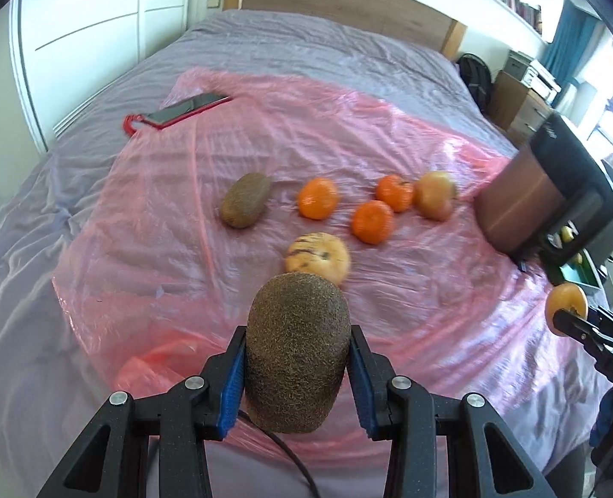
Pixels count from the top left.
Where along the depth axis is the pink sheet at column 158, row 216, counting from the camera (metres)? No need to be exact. 0.23 meters
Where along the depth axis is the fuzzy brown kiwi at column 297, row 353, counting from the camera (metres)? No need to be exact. 0.09 meters
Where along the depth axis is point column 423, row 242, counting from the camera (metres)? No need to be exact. 0.28 meters
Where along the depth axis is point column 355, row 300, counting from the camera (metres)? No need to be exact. 0.22 meters
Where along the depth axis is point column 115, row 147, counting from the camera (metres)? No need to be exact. 0.28 meters
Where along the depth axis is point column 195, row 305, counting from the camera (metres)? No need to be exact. 0.19 meters
